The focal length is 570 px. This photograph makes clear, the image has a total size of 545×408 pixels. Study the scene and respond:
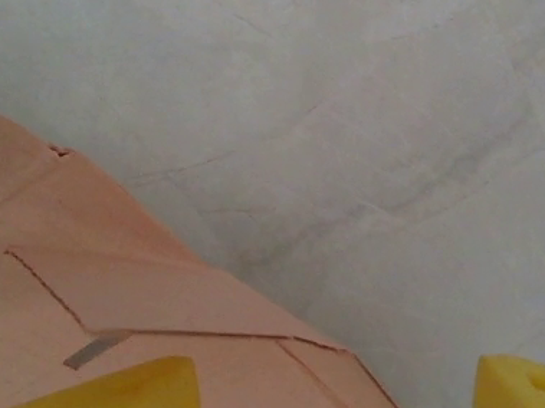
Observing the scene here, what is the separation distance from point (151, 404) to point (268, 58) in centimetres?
13.7

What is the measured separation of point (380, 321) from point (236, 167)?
9.3 cm

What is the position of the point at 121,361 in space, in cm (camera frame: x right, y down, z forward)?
(-4.5, 4.8, 18.0)

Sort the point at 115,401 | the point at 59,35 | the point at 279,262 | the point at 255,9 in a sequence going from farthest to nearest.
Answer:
the point at 279,262, the point at 255,9, the point at 59,35, the point at 115,401

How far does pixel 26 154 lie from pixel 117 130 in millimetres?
26

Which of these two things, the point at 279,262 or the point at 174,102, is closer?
the point at 174,102

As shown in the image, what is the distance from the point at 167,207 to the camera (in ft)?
0.61

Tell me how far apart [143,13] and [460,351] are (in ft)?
0.66

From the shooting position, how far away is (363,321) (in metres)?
0.23

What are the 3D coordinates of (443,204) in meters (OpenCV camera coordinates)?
(0.074, 0.000, 0.238)

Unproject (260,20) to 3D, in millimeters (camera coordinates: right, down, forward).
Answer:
(-4, -61, 187)

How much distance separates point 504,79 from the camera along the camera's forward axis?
240 millimetres

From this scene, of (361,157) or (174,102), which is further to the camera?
(361,157)

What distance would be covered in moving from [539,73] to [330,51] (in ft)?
0.38

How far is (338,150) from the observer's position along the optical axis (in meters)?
0.21

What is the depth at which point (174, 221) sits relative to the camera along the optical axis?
0.617 feet

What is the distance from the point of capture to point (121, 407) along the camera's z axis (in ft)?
0.25

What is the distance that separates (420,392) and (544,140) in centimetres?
13.3

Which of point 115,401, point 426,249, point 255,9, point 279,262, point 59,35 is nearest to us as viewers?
point 115,401

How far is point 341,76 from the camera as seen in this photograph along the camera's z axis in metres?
0.20

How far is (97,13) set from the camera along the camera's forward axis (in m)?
0.17

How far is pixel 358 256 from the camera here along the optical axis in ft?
0.73

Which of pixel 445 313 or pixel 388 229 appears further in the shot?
pixel 445 313
